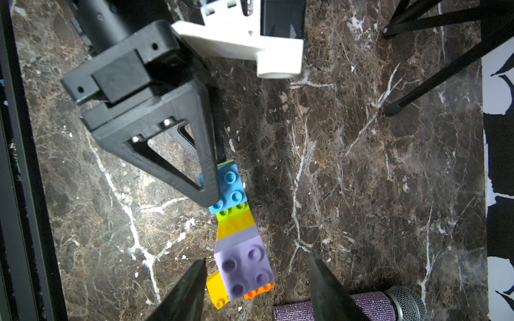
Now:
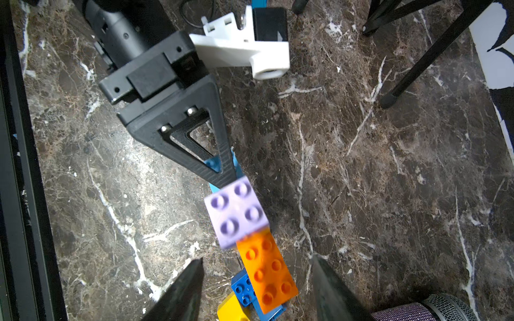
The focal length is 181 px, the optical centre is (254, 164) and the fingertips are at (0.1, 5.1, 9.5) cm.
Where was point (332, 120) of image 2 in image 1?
[337, 119]
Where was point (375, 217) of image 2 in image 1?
[359, 216]
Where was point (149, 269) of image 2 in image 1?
[144, 238]
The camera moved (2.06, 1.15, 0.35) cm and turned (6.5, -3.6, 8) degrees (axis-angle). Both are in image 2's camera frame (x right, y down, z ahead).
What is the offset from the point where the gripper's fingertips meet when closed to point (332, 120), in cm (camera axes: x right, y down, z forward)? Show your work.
In image 1: (337, 119)
Lens distortion: small, but non-square pixels can throw off triangulation
Depth by eye ≈ 28.2 cm
Right of the camera ≈ 12.1 cm
Down from the camera ≈ -6.5 cm
Offset = (right, down, depth) − fingertips = (12.1, -6.5, 28.2) − (0.1, 5.1, 9.5) = (12.0, -11.6, 18.7) cm
If I closed now, would that point be between the fingertips? no
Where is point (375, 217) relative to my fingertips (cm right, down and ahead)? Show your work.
In image 1: (359, 216)
Lens distortion: small
Corrected for the turn = (359, 216) rotated by (-6.5, 3.6, -8) degrees = (387, 224)
Parallax in x = 387 − 375 = 12 px
Pixels from centre = 387 − 254 = 133 px
Depth = (focal length × move right − pixels from centre × move ahead) ÷ parallax = (181 × 2.06 − 133 × 0.35) ÷ 12 = (372.86 − 46.55) ÷ 12 = 326.31 ÷ 12 = 27.2 cm
Right of the camera ≈ 18.2 cm
Down from the camera ≈ 7.4 cm
Offset = (right, down, depth) − fingertips = (18.2, 7.4, 27.2) − (0.1, 5.1, 9.5) = (18.1, 2.3, 17.7) cm
If I closed now, would that point be between the fingertips? no
